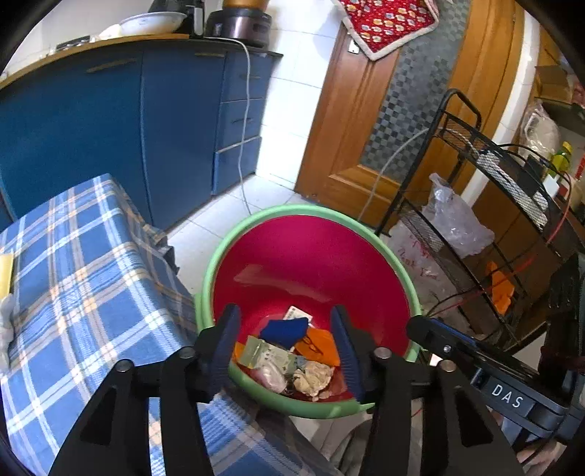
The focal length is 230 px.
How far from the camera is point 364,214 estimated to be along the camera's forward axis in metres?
1.19

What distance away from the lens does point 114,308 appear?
13.7 centimetres

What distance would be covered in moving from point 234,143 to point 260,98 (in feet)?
0.93

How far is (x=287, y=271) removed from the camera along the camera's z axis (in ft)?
1.21

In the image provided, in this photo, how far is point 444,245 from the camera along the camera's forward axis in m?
0.36

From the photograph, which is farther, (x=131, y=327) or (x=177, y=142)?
(x=177, y=142)

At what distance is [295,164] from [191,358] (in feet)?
4.23

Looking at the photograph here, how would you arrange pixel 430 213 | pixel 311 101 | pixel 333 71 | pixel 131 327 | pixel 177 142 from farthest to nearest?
pixel 311 101
pixel 333 71
pixel 177 142
pixel 430 213
pixel 131 327

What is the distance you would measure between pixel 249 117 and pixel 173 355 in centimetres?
118.5

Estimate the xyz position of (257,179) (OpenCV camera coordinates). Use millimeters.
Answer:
(-187, -437, 1349)

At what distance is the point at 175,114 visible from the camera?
59.2cm

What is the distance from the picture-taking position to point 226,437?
0.10m

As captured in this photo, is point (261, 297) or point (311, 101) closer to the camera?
point (261, 297)

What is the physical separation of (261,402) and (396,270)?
22.0 cm

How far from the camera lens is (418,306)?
223 mm

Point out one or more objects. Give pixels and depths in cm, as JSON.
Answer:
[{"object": "heaped trash", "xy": [293, 352], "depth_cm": 38.9}]

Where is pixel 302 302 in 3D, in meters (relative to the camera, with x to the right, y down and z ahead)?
(0.030, 0.105, 0.445)

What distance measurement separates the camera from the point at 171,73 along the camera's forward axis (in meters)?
0.46
